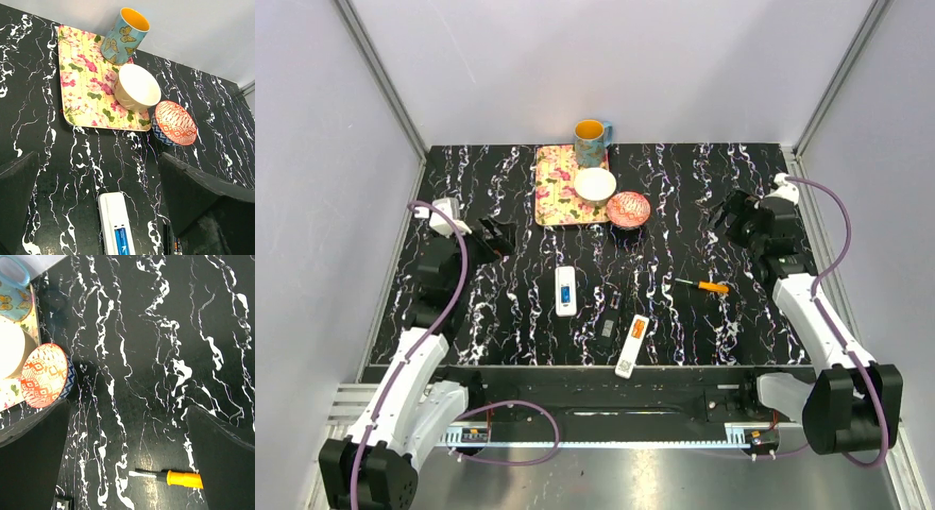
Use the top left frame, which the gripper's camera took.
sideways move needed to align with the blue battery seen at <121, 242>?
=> 3.7 centimetres right
